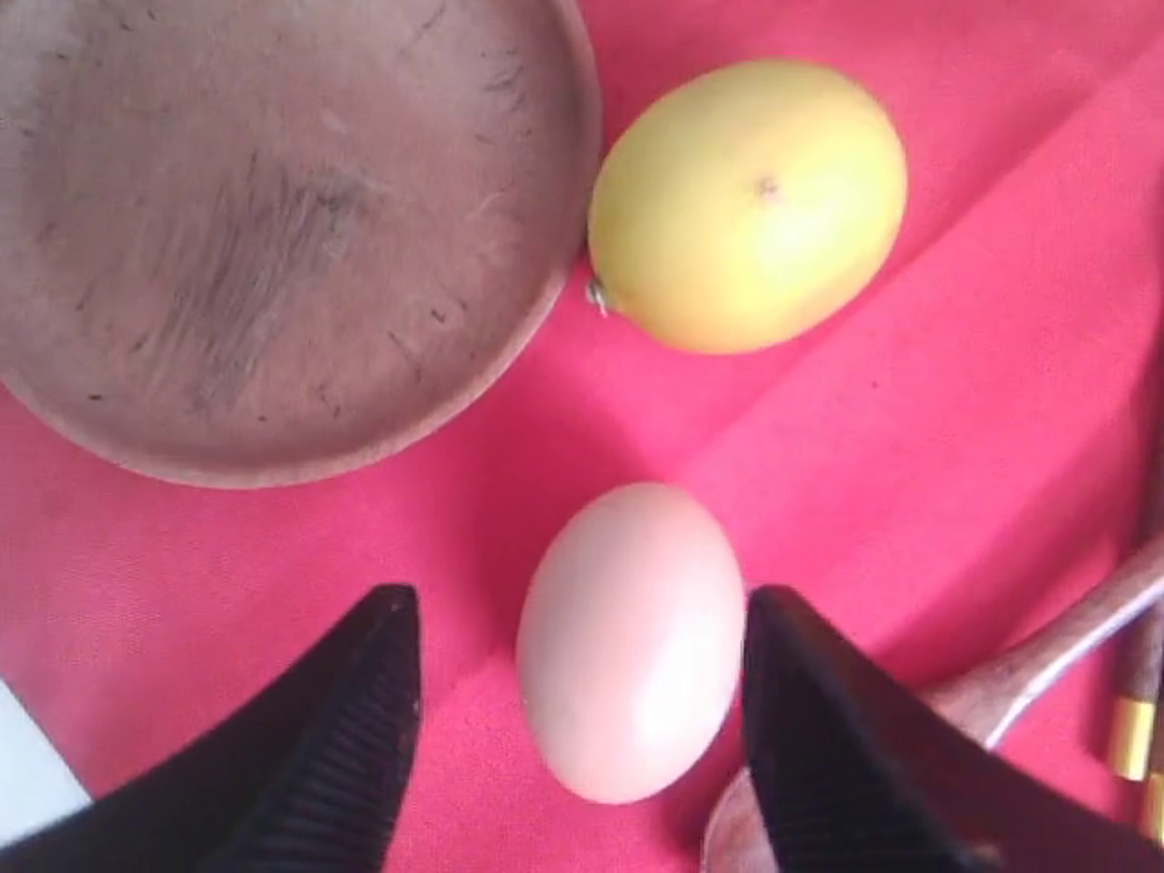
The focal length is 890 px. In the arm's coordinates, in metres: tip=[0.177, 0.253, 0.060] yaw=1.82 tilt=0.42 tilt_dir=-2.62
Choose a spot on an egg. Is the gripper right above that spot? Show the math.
Egg: at (630, 637)
Where the gripper would land: (607, 605)
Offset right in the picture ≈ 0.005 m
Offset up in the picture ≈ -0.005 m
Picture right, in the arm's axes = (cos(yaw), sin(yaw)) = (cos(1.82), sin(1.82)) = (-0.247, 0.969)
Picture up, in the arm's axes = (-sin(yaw), cos(yaw)) = (-0.969, -0.247)
Move = offset right · picture right + offset up · picture up = 0.005 · (-0.247, 0.969) + (-0.005) · (-0.969, -0.247) = (0.004, 0.006) m
Target = tip + move = (0.177, 0.253) + (0.004, 0.006) = (0.181, 0.259) m
Length of the move = √(0.004² + 0.006²) = 0.007 m
Lined up (within 0.02 m)? 0.007 < 0.02, so yes
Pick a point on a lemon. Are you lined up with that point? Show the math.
Lemon: at (746, 199)
Where the gripper would land: (607, 605)
Offset right in the picture ≈ 0.023 m
Offset up in the picture ≈ 0.070 m
Picture right, in the arm's axes = (cos(yaw), sin(yaw)) = (cos(1.82), sin(1.82)) = (-0.247, 0.969)
Picture up, in the arm's axes = (-sin(yaw), cos(yaw)) = (-0.969, -0.247)
Move = offset right · picture right + offset up · picture up = 0.023 · (-0.247, 0.969) + 0.070 · (-0.969, -0.247) = (-0.074, 0.005) m
Target = tip + move = (0.177, 0.253) + (-0.074, 0.005) = (0.103, 0.258) m
Length of the move = √((-0.074)² + 0.005²) = 0.074 m
Lined up (within 0.02 m)? 0.074 ≥ 0.02, so no
